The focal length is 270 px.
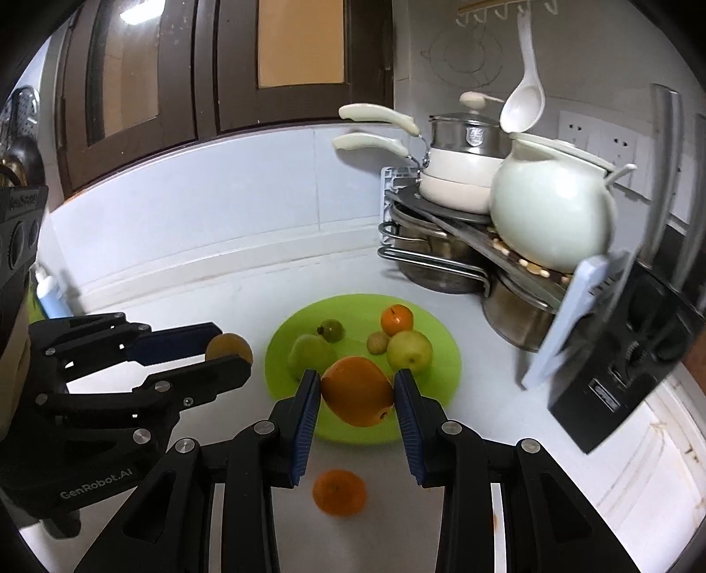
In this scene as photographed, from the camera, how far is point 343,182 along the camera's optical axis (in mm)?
472

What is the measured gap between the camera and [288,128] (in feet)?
1.328

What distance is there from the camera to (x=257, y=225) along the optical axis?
464mm

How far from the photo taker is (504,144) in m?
0.294

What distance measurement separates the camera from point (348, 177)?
1.541ft

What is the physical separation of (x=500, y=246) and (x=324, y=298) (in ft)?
0.855

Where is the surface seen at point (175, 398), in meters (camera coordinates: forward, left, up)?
(0.087, 0.074, -0.039)

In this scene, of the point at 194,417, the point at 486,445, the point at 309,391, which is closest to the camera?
the point at 486,445

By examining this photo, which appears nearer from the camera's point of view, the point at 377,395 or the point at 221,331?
the point at 377,395

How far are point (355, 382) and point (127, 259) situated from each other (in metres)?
0.545

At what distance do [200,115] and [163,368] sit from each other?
44.2 centimetres

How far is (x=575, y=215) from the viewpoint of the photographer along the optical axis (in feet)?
0.568

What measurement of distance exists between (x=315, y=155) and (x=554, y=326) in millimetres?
440

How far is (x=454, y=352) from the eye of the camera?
0.963 feet

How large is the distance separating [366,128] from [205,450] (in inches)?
20.29

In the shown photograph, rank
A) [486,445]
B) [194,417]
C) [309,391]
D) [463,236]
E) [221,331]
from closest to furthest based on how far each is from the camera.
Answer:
[486,445]
[309,391]
[221,331]
[194,417]
[463,236]

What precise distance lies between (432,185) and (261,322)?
0.315 m

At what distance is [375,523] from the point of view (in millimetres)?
167

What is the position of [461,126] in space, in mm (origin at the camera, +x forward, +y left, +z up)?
(302, -145, 247)

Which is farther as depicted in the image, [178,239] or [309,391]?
[178,239]

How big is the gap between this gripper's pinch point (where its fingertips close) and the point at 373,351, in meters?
0.181

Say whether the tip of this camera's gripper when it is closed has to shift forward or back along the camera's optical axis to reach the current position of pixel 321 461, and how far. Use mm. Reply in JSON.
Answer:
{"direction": "forward", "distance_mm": 85}

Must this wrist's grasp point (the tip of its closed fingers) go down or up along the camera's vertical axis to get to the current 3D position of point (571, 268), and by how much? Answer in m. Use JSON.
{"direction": "up", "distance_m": 0.070}

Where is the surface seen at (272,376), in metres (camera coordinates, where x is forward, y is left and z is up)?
(0.272, 0.090, -0.078)

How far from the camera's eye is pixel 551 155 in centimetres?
16.7

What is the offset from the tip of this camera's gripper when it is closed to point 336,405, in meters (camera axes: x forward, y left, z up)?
(-0.015, 0.010, -0.009)

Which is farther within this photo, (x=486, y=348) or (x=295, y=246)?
(x=295, y=246)
